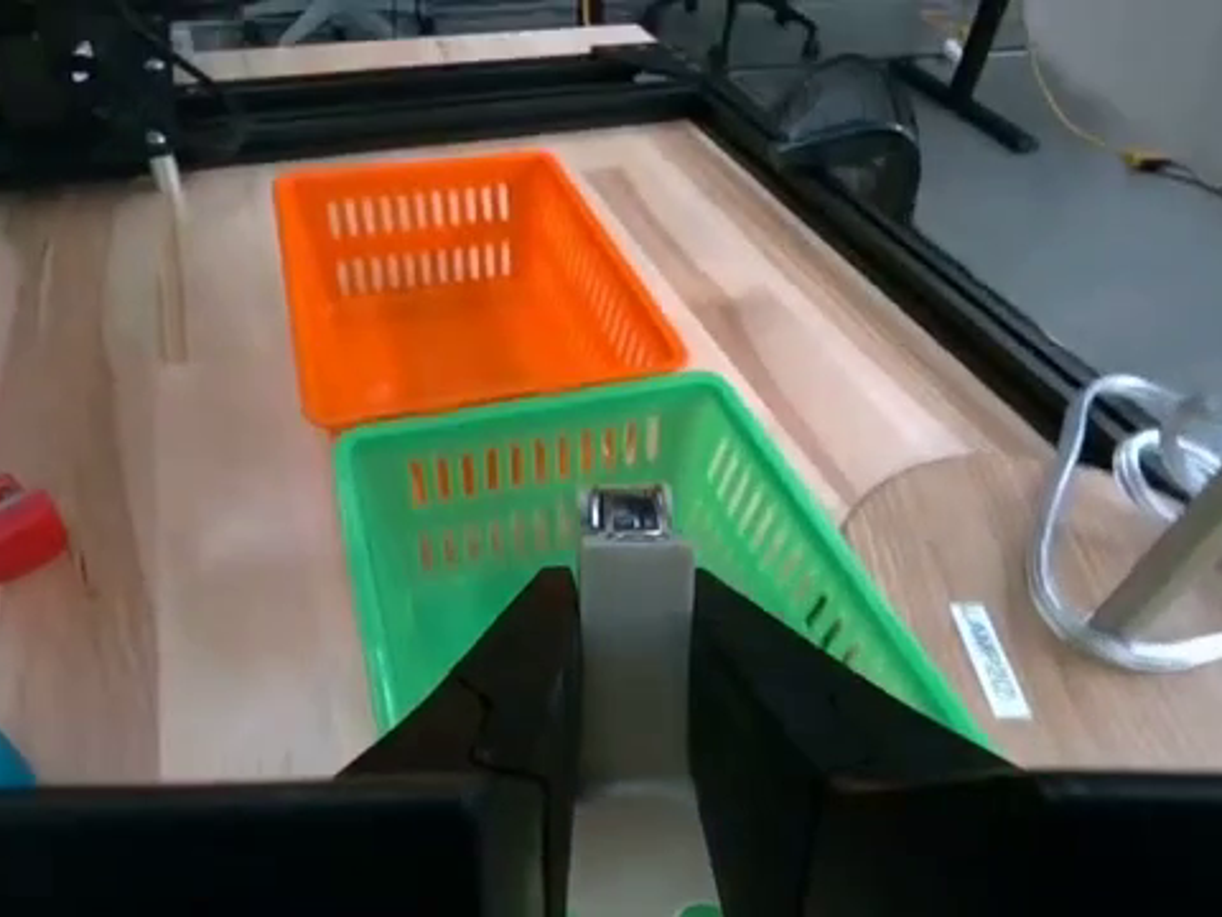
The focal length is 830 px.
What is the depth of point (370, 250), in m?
0.344
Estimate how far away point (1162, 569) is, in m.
0.188
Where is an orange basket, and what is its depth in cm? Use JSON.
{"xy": [469, 296], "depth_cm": 36.1}
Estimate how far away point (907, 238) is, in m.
0.390
